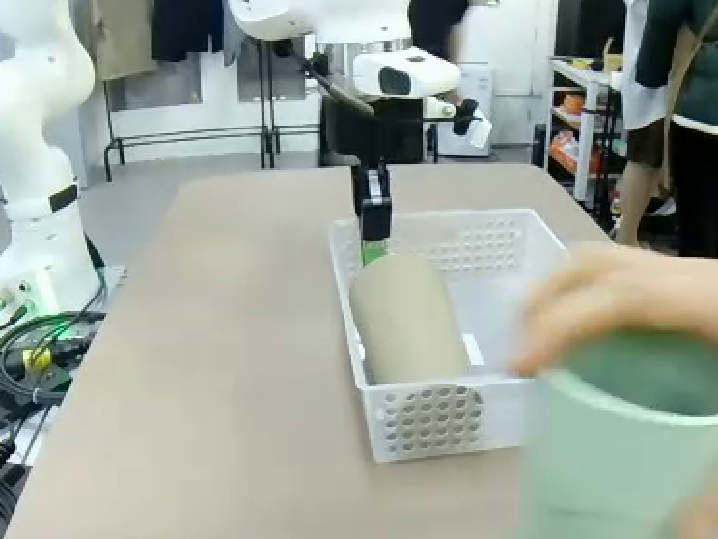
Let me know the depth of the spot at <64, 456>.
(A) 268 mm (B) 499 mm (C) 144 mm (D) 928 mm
B
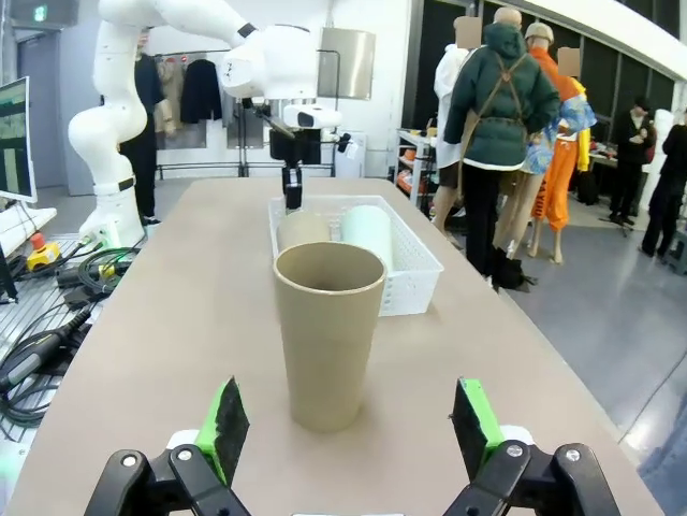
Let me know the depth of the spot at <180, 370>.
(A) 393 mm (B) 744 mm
A
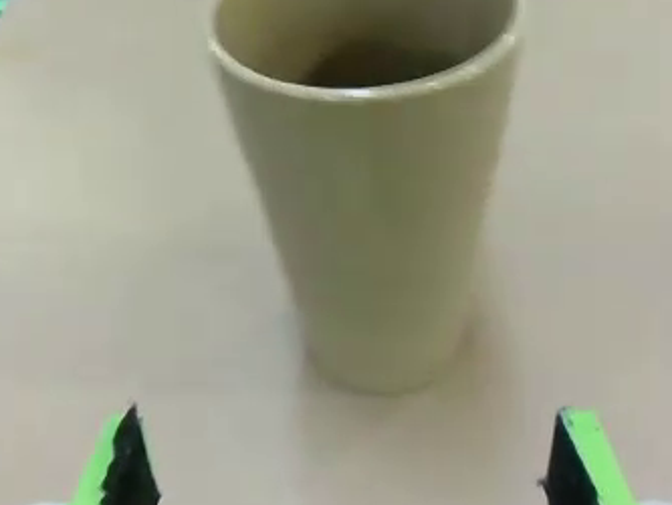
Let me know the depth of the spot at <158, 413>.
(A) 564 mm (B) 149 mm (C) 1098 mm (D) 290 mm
D
